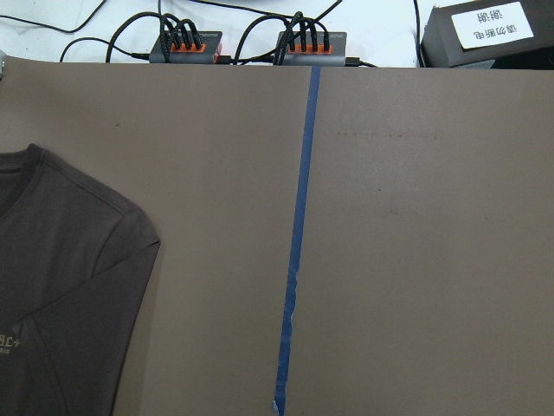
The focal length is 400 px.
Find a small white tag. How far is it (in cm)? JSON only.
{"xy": [503, 23], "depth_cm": 45.7}
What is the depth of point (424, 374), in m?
0.346
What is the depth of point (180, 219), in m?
0.412
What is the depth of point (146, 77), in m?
0.461
